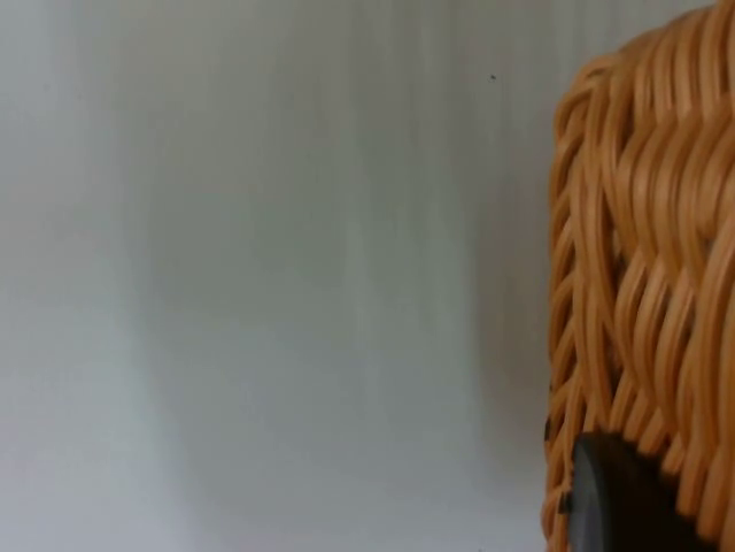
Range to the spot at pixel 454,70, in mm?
The camera sees the spot at pixel 454,70 at a depth of 193 mm.
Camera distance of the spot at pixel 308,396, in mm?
In this image, the depth of the spot at pixel 308,396 is roughly 192 mm.
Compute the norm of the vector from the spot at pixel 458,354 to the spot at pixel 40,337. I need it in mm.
The vector from the spot at pixel 458,354 to the spot at pixel 40,337 has a length of 116 mm.
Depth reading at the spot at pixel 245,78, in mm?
The camera sees the spot at pixel 245,78 at a depth of 166 mm.
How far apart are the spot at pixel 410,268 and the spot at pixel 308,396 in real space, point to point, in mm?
A straight line from the spot at pixel 410,268 to the spot at pixel 308,396 would be 46 mm long.
